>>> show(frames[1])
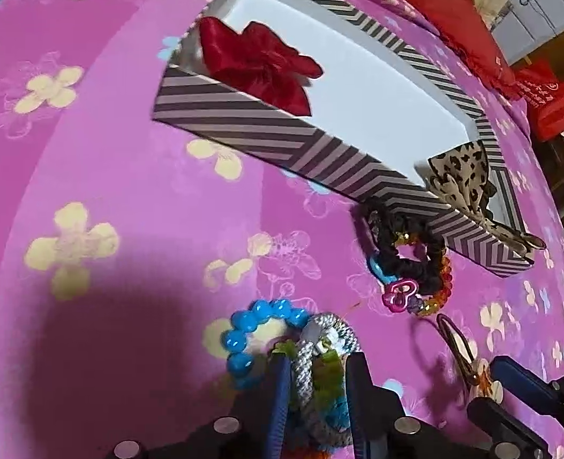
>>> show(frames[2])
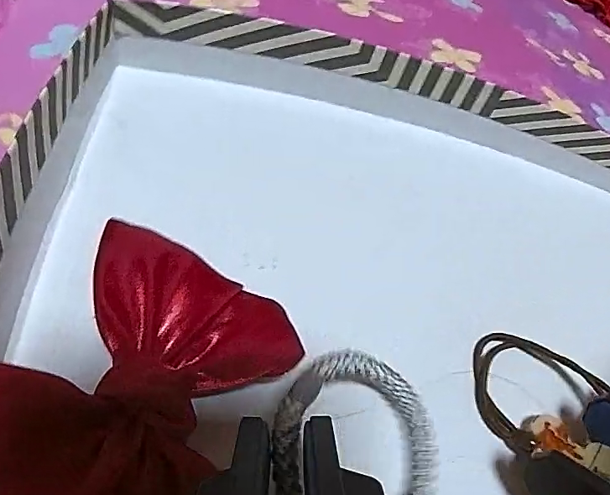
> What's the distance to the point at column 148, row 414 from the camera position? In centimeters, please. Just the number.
11.4
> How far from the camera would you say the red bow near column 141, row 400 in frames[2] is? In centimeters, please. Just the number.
11.4
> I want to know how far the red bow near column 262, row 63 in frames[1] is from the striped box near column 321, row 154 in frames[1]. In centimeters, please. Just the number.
7.2
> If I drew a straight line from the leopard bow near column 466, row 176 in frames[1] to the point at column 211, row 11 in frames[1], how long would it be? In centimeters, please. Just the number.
21.7
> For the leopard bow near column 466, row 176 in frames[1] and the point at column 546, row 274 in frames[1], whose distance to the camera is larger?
point at column 546, row 274 in frames[1]
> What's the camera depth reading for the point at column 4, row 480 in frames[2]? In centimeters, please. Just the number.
8.6
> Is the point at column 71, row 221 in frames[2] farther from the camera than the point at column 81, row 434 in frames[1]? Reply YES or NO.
YES.
